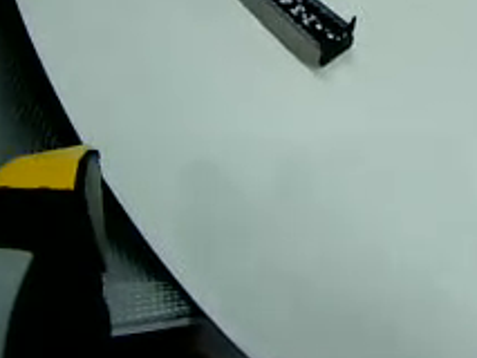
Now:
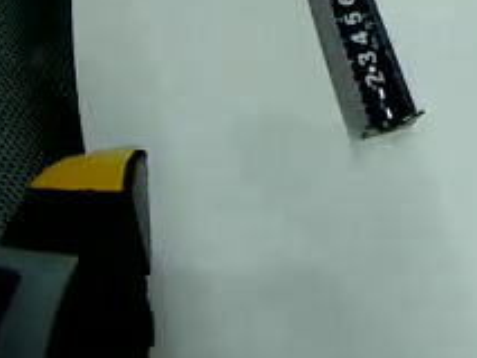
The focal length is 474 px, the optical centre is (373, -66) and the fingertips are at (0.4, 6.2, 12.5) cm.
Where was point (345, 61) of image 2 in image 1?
[283, 16]
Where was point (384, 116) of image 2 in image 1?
[329, 39]
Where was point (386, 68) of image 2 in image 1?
[314, 10]
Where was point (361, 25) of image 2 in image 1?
out of view
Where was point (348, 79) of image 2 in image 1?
[289, 26]
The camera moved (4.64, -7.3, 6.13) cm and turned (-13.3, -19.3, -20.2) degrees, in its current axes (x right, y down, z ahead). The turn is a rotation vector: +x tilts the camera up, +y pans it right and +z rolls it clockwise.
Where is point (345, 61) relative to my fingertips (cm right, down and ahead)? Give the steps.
Same point in image 1: (283, 16)
Lens distortion: small
Without the rotation = (283, 16) rotated by (13.3, 19.3, 20.2) degrees = (439, -101)
Shift in y = -101 - 61 = -162 px
Pixels from centre = -101 - (-66) = -35 px
Depth = (focal length * move down - pixels from centre * move ahead) / shift = (474 * (-7.3) - (-35) * 6.13) / (-162) = (-3460.2 - (-214.55)) / (-162) = -3245.65 / (-162) = 20.0 cm
Right of the camera = (x - centre x) * depth / focal length = (345 - 373) * 20.0 / 474 = -1.2 cm
Down from the camera = (y - centre y) * depth / focal length = (61 - (-66)) * 20.0 / 474 = 5.4 cm
From the fingertips = (right, down, depth) - fingertips = (-1.2, 5.4, 20.0) - (0.4, 6.2, 12.5) = (-1.6, -0.8, 7.5) cm
Would the fingertips close on that exact spot? no
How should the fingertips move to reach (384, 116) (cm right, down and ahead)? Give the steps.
Same point in image 1: (329, 39)
Lens distortion: significant, but it mostly cancels in the depth
Without the rotation = (329, 39) rotated by (13.3, 19.3, 20.2) degrees = (473, -64)
Shift in y = -64 - 116 = -180 px
Pixels from centre = -64 - (-66) = 2 px
Depth = (focal length * move down - pixels from centre * move ahead) / shift = (474 * (-7.3) - 2 * 6.13) / (-180) = (-3460.2 - 12.26) / (-180) = -3472.46 / (-180) = 19.3 cm
Right of the camera ~ 0.5 cm
Down from the camera ~ 7.8 cm
From the fingertips = (right, down, depth) - fingertips = (0.5, 7.8, 19.3) - (0.4, 6.2, 12.5) = (0.1, 1.6, 6.8) cm
Would the fingertips close on that exact spot? no
